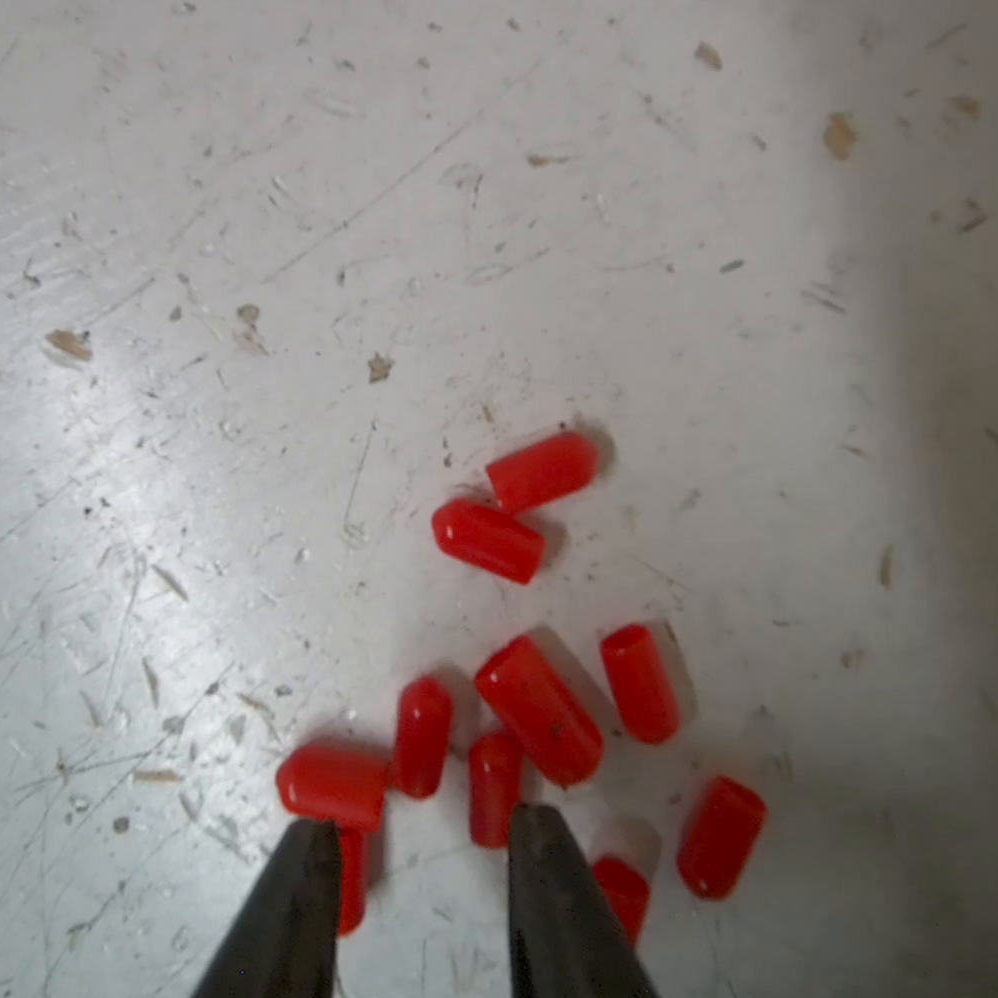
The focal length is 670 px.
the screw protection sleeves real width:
1.2 centimeters
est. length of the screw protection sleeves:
2.5 centimeters
